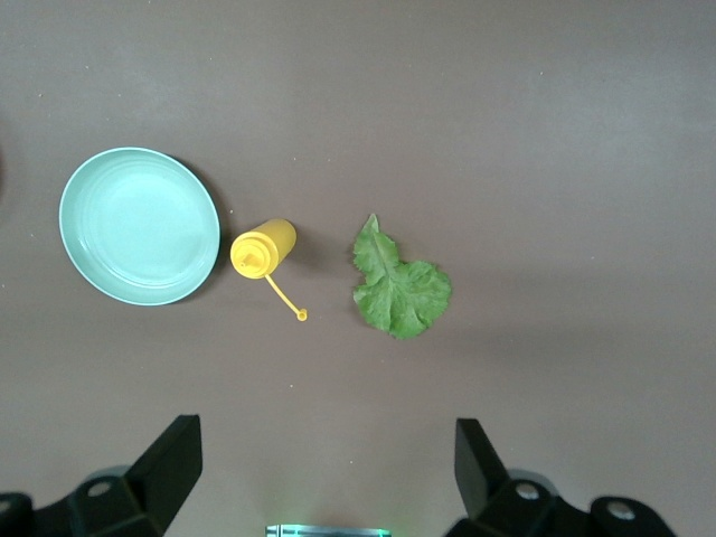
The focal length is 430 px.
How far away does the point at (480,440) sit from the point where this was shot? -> Estimated at 13.0 cm.
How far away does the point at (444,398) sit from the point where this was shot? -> Estimated at 61.9 cm.
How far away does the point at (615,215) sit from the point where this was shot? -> Estimated at 55.7 cm.
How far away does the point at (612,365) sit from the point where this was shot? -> Estimated at 60.7 cm.
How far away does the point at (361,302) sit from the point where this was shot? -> Estimated at 57.2 cm.
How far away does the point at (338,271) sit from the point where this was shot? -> Estimated at 57.5 cm.
